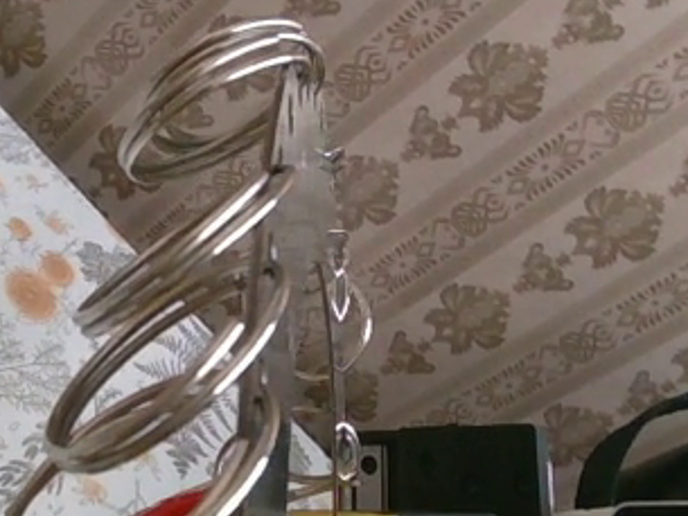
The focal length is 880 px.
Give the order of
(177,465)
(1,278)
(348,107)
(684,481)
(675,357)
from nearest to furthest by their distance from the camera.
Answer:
(684,481)
(1,278)
(177,465)
(348,107)
(675,357)

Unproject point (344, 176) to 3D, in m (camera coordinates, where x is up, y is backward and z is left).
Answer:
(0.065, -0.712, 0.002)

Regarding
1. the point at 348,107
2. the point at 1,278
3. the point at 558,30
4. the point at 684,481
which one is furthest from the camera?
the point at 348,107

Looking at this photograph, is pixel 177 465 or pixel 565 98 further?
pixel 565 98

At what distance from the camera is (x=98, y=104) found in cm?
71.6

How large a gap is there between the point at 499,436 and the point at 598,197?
47.6 centimetres

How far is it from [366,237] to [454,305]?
0.09 meters

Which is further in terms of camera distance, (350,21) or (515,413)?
(515,413)

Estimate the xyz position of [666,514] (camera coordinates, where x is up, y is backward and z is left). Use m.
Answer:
(-0.061, -0.218, -0.075)

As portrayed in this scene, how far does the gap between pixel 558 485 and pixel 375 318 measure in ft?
0.73

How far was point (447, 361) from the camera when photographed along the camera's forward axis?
76.9 centimetres

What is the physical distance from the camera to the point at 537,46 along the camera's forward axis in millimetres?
653

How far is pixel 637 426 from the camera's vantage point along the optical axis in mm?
312

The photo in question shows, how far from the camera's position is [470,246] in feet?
2.37

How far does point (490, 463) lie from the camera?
0.25m

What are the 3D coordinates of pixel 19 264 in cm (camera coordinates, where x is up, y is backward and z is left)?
(-0.4, -58.2, 22.4)

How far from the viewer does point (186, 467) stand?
23.71 inches

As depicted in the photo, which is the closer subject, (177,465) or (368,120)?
(177,465)

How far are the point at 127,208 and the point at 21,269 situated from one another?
0.18 metres

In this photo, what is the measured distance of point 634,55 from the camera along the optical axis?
0.65 metres

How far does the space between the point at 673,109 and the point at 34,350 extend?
0.47 metres

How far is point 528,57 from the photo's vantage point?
657 mm

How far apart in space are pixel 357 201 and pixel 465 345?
0.510ft
